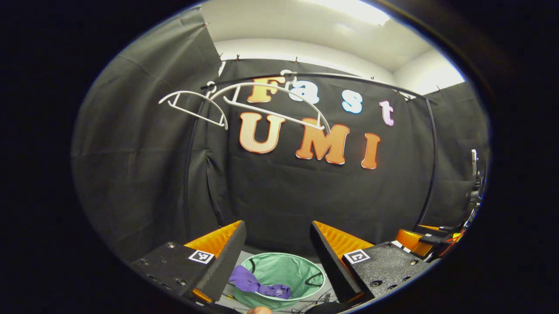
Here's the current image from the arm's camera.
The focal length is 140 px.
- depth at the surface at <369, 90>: 89.8 centimetres.
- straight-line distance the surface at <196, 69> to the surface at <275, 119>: 70.1 centimetres.
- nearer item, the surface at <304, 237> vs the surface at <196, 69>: The surface at <196, 69>.
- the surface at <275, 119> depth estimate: 94.8 centimetres.
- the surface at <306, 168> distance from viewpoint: 94.1 centimetres.
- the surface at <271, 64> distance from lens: 93.1 centimetres.
